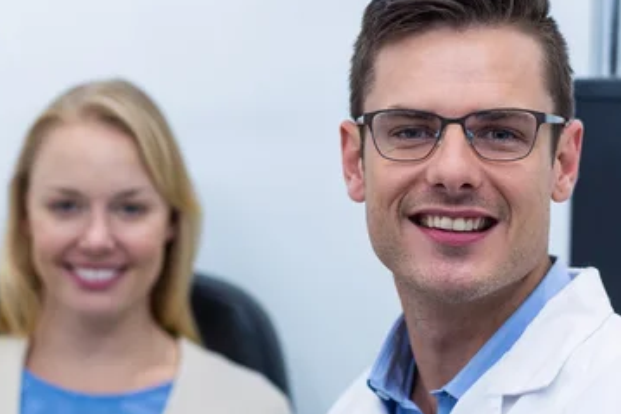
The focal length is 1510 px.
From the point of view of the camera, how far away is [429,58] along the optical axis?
3.55ft

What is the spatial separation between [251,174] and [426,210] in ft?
3.68

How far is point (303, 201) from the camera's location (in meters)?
2.18

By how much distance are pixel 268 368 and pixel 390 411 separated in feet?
2.64

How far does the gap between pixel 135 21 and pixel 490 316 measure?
1159 mm

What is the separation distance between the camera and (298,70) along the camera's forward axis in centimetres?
215

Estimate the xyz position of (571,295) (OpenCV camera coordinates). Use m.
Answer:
(0.19, 0.06, 1.11)

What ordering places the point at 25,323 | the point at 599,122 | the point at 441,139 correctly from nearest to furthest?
1. the point at 441,139
2. the point at 599,122
3. the point at 25,323

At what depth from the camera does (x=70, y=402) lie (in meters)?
1.89

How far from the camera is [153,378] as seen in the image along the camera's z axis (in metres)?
1.92

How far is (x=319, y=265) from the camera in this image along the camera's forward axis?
220 centimetres

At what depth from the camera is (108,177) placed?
186 cm

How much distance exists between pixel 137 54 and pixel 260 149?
223 millimetres

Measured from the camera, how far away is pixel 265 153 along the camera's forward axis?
2.17m

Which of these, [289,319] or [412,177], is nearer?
[412,177]

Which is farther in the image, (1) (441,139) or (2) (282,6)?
(2) (282,6)

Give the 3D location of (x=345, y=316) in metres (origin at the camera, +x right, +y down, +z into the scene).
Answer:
(0.05, 0.16, 2.21)

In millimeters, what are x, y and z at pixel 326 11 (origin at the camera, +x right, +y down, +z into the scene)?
(22, -274, 2126)

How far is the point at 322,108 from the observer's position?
2.15m

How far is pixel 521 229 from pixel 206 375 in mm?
898

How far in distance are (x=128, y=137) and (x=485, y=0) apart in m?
0.86

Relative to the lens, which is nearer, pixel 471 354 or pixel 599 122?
pixel 471 354

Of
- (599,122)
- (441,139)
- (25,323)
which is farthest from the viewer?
(25,323)
